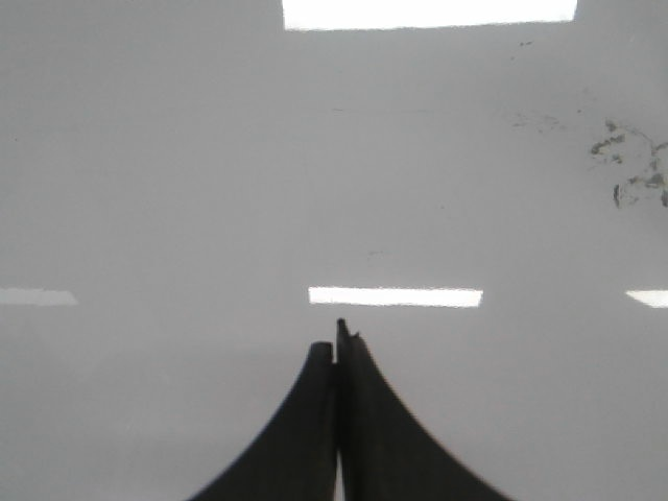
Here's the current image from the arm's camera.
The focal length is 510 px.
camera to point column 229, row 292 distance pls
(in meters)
0.335 meters.
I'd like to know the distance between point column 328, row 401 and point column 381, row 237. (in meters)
0.254 meters.
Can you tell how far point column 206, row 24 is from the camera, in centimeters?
36.5 centimeters.
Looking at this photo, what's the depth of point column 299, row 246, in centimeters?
33.8 centimeters.
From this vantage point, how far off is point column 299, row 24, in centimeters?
36.2 centimeters.
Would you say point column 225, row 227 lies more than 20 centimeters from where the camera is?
Yes.
